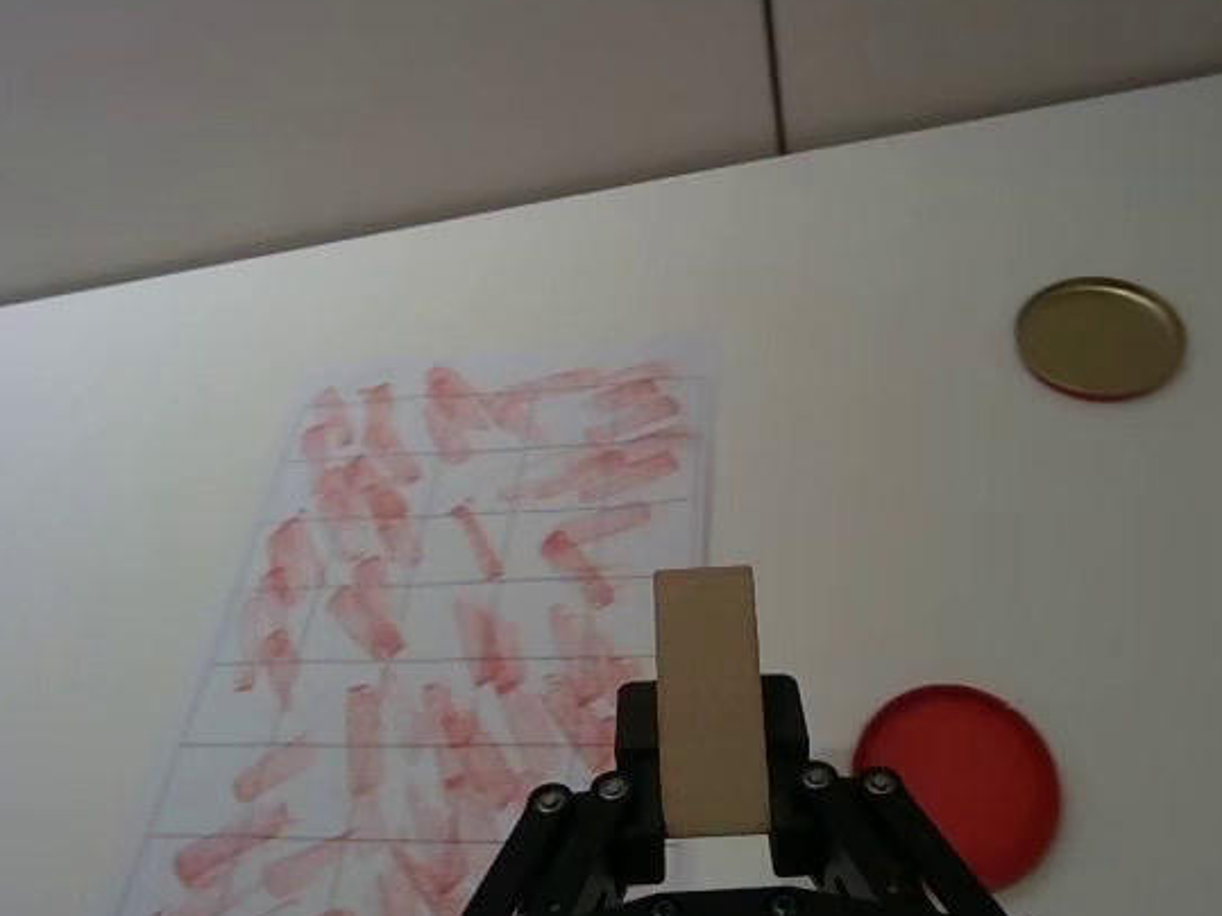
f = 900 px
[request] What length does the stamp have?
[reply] 4.7 cm.
